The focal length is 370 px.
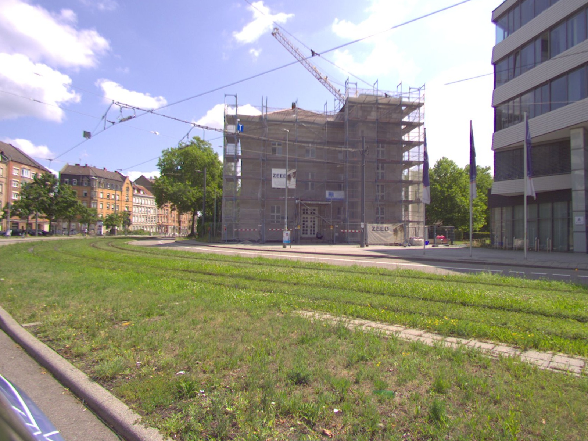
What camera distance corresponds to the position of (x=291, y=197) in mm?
38659

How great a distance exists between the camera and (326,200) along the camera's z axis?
1477 inches

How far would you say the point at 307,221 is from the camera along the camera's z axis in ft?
128

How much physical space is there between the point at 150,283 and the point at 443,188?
60569 mm

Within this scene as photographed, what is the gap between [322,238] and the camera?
38596 mm

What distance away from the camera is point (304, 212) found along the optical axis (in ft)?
128

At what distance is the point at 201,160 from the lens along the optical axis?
200 feet

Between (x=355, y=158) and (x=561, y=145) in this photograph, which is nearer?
(x=561, y=145)

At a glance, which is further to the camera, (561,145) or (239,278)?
(561,145)

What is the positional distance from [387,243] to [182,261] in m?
20.2

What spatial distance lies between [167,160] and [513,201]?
51.0 m

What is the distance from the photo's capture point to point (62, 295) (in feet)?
25.6

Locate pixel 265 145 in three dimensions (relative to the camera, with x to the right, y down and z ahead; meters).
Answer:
(-2.88, -7.60, 38.42)

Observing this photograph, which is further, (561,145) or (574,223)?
(561,145)

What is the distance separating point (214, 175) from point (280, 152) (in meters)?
24.6

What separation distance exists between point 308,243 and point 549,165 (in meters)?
21.5

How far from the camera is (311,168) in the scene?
1537 inches

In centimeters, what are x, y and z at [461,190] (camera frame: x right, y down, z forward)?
(2884, -505, 6189)

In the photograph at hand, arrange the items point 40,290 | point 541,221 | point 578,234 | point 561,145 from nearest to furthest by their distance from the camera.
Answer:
point 40,290
point 578,234
point 561,145
point 541,221

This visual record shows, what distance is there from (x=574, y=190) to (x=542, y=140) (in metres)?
5.15

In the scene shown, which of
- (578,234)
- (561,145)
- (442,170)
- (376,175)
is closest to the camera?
(578,234)

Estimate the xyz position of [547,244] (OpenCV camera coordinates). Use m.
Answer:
(20.33, 1.85, 28.50)

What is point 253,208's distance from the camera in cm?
3813
